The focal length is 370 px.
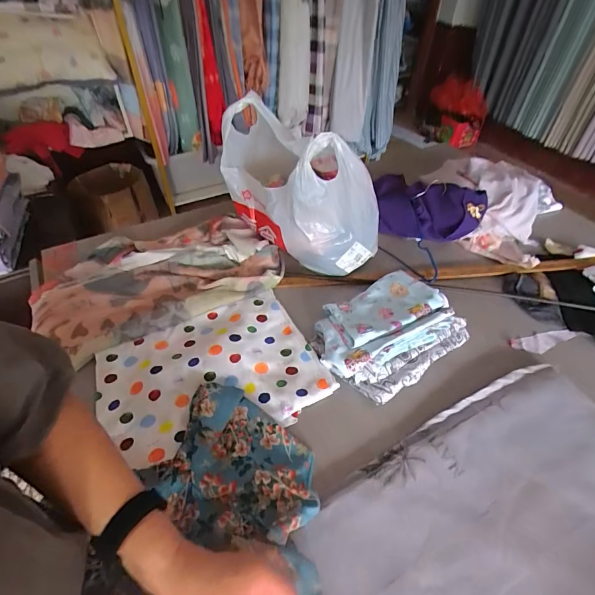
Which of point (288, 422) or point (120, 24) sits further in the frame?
point (120, 24)

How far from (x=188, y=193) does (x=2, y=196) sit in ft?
2.941

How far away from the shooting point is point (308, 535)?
17.46 inches

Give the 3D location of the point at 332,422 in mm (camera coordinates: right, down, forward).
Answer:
(54, 190, 562)

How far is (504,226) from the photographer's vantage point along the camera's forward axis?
0.828m

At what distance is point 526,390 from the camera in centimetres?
57.8

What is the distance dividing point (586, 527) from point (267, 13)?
2.265 meters

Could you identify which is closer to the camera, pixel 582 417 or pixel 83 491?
pixel 83 491

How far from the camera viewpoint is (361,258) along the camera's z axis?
2.487 ft

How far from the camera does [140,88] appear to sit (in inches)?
72.41

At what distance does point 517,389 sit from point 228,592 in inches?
19.66

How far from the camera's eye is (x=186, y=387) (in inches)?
23.12

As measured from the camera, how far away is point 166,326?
0.662 m

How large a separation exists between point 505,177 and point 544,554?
0.732 metres

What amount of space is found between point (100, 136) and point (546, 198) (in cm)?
194.9

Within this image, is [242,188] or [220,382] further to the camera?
[242,188]

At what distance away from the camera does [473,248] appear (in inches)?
33.43

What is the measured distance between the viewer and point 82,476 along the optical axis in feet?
1.126

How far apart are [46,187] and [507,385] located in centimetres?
195.4

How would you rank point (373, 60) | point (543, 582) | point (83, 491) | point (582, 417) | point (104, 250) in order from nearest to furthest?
point (83, 491) < point (543, 582) < point (582, 417) < point (104, 250) < point (373, 60)

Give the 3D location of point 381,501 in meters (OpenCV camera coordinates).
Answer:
(0.108, 0.261, 0.473)

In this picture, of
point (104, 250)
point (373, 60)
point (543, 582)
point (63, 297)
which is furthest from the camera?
point (373, 60)

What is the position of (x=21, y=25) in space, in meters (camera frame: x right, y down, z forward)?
(-1.144, -1.128, 1.530)
